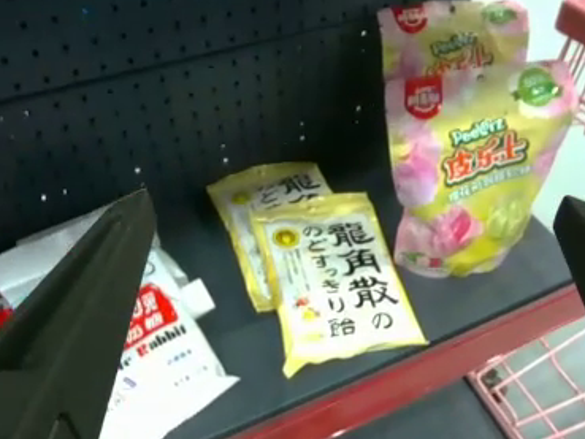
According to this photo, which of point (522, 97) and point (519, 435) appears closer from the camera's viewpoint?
point (522, 97)

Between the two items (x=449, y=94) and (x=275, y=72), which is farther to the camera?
(x=275, y=72)

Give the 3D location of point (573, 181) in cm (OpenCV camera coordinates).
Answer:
(79.7, -10.7, 144.3)

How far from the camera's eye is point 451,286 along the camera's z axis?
516 mm

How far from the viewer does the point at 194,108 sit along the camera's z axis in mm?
551

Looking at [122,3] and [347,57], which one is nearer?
[122,3]

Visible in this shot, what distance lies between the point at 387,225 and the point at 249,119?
0.192m

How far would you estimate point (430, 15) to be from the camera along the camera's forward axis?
21.33 inches

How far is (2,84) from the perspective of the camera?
18.44 inches

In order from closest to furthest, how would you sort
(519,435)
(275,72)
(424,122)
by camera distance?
(424,122)
(275,72)
(519,435)

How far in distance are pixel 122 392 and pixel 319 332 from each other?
0.555 feet

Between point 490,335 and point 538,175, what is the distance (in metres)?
0.160

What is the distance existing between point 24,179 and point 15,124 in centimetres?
6.2

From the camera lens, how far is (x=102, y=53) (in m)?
0.483

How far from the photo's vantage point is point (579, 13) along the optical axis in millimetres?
483

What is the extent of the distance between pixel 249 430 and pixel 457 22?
1.480 ft

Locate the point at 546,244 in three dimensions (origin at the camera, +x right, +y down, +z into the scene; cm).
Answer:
(27.4, 2.8, 54.9)

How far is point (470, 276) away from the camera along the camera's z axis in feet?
1.715

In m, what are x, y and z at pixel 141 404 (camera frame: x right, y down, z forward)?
(-0.121, 0.149, 0.420)

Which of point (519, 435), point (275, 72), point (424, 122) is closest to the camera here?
point (424, 122)

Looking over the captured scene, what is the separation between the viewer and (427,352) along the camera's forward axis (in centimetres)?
47.3

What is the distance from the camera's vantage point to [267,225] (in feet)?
1.777

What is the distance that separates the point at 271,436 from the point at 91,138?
0.333 metres
